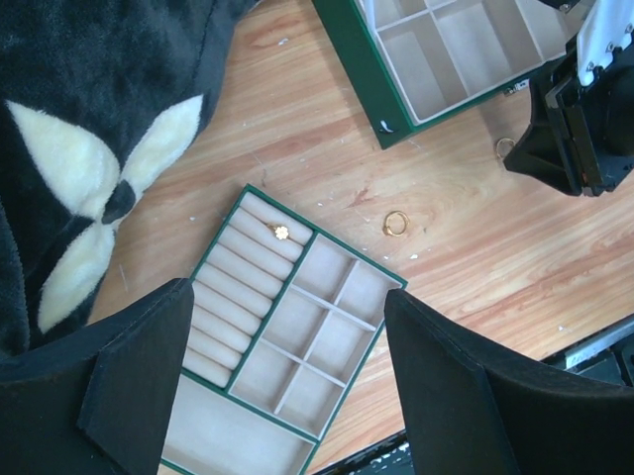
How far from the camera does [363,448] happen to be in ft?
1.211

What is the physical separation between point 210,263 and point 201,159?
0.087 metres

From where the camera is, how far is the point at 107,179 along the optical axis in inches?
8.97

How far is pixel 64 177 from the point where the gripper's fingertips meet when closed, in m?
0.133

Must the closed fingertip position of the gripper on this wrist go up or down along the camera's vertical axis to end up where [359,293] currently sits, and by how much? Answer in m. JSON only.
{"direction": "down", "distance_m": 0.027}

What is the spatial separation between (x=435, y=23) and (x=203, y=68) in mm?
205

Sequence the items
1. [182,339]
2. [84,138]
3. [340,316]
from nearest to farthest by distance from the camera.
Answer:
[182,339] < [84,138] < [340,316]

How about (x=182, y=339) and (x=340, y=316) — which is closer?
(x=182, y=339)

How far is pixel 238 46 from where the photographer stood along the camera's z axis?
0.356 meters

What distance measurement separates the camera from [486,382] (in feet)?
0.245

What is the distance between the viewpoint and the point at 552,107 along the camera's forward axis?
27.2 cm

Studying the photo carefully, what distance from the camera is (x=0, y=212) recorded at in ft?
0.545

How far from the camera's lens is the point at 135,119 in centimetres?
23.4

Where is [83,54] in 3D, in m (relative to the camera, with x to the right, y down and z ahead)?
(-0.109, -0.085, 0.192)

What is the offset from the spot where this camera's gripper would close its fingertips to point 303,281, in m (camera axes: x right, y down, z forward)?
(-0.001, 0.016, 0.203)

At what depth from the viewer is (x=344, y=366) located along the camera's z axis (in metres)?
0.358

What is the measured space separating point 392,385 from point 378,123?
8.95 inches

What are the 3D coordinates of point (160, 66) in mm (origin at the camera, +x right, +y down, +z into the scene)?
(-88, -97, 236)

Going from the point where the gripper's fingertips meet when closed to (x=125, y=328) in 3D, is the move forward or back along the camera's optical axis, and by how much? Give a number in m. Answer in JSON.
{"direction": "back", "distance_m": 0.054}

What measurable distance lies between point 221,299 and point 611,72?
30.2 cm

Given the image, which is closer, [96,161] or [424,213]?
[96,161]

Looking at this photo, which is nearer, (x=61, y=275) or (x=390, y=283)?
(x=61, y=275)

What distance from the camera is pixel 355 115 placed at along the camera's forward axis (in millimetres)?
378

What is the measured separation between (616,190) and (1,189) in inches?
19.97

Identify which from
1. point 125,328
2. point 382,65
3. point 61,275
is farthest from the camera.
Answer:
point 382,65

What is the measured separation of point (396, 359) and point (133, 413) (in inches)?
3.02

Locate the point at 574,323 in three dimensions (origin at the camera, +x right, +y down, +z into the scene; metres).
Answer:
(0.246, 0.082, 0.422)
